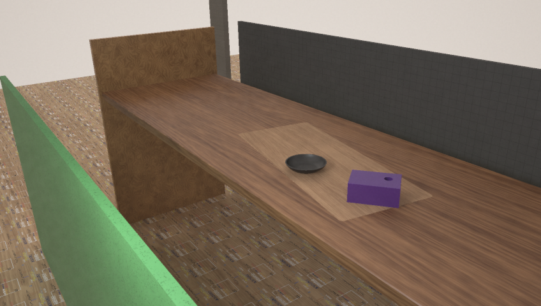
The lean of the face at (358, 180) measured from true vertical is 90 deg.
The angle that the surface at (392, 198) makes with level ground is 90 deg.
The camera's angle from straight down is 68 deg.
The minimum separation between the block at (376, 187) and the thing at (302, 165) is 9.1 cm.
